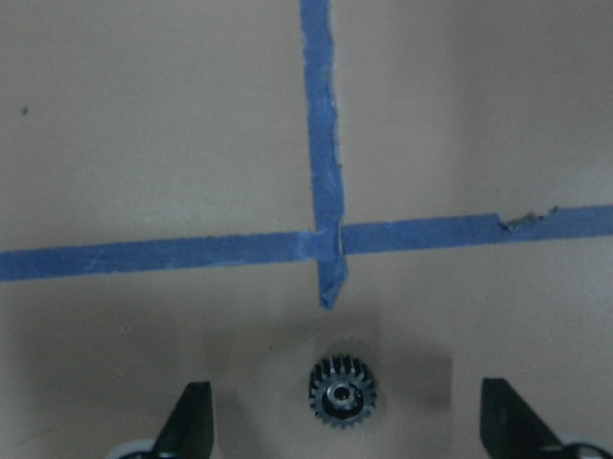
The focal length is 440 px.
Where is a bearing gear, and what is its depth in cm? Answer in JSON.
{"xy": [341, 387], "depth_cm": 14.6}
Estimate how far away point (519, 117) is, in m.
0.14
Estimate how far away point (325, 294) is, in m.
0.15
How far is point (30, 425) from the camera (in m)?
0.15
